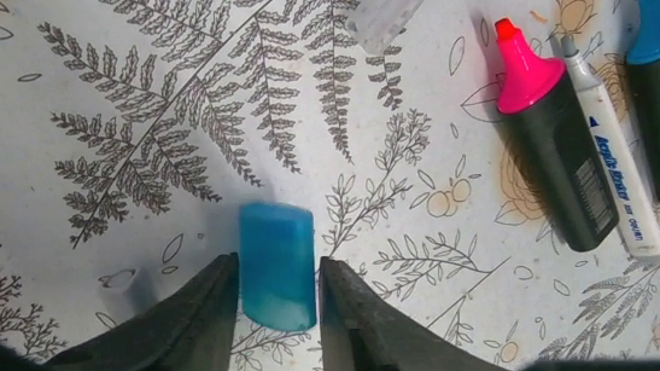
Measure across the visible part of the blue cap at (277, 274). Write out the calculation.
Physical size: about 3.6 cm
Edges: (275, 204), (279, 331)
Size in the image = sqrt((279 - 275)^2 + (331 - 204)^2) = 127 px
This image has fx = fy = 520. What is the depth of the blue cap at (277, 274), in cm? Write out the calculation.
Depth = focal length * physical size / size in the image = 520 * 3.6 / 127 = 14.7 cm
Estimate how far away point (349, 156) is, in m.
0.161
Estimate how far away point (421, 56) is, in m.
0.164
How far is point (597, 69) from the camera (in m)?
0.196
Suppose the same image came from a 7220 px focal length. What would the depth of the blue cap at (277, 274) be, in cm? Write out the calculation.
Depth = focal length * physical size / size in the image = 7220 * 3.6 / 127 = 204.7 cm
